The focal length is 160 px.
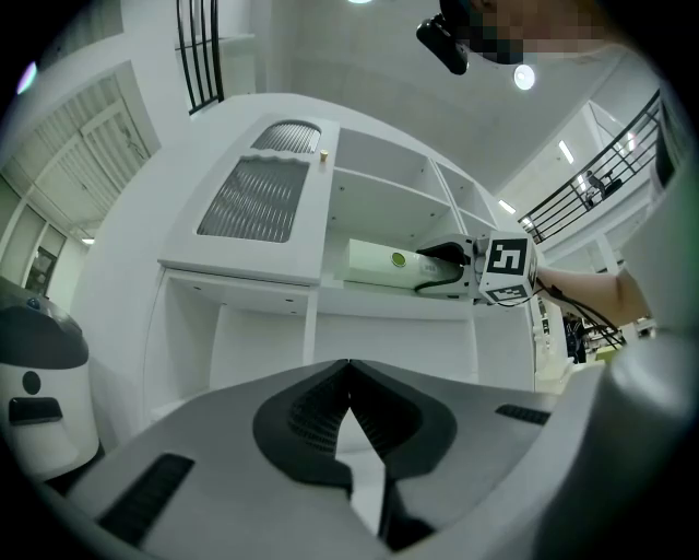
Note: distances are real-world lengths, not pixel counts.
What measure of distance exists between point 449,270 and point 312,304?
26.6 centimetres

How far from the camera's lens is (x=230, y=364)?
0.356 metres

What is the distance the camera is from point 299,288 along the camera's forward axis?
25.5 centimetres

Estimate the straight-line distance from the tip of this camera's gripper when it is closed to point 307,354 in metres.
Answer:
0.144

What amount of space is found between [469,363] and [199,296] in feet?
3.038

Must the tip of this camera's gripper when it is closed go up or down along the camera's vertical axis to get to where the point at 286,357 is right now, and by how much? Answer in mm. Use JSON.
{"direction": "down", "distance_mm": 155}

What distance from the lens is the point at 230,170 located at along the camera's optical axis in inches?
11.38

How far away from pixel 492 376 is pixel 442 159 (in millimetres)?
1803

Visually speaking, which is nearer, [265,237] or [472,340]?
[265,237]

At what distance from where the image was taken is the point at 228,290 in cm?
25.1

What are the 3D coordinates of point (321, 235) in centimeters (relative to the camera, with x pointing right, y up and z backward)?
(-4.9, 7.7, -28.0)

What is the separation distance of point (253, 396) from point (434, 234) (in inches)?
24.82

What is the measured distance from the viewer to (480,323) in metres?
0.602

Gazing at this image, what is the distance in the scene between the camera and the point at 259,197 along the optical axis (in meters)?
0.285

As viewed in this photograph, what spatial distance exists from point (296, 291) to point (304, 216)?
14.0cm

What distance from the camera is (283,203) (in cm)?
29.0

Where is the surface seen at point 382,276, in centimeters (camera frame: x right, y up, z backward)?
(5.7, 0.6, -27.8)

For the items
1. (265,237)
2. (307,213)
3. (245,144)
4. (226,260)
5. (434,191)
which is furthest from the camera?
(434,191)

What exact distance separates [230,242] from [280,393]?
10.33 inches

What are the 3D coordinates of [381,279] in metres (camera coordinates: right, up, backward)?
(0.056, 0.000, -0.285)

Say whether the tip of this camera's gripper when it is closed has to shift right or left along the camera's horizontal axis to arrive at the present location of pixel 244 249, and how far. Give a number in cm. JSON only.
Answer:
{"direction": "left", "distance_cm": 17.6}

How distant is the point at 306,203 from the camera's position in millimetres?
296

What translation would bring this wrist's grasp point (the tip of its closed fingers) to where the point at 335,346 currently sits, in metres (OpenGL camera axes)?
(-0.048, -0.138, -0.344)

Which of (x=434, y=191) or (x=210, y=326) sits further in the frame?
(x=434, y=191)

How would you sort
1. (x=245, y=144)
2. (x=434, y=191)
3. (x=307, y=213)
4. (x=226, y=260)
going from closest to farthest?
1. (x=226, y=260)
2. (x=307, y=213)
3. (x=245, y=144)
4. (x=434, y=191)

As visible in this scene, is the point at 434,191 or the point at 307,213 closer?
the point at 307,213

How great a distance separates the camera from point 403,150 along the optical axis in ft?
1.854
